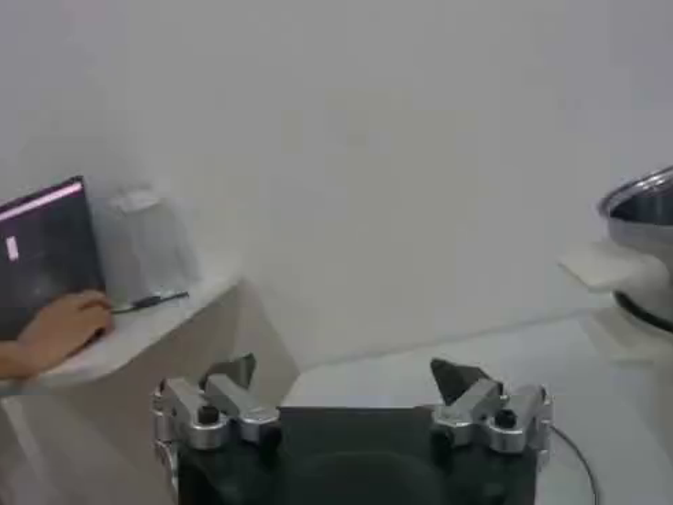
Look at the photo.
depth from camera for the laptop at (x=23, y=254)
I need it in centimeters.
approx. 89.8 centimeters

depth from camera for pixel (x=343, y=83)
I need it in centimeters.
approx. 70.8 centimeters

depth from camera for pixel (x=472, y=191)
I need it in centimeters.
approx. 69.7 centimeters

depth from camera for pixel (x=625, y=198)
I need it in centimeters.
approx. 41.9 centimeters

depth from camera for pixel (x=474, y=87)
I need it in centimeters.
approx. 65.9 centimeters

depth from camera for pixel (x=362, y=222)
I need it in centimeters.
approx. 75.4 centimeters

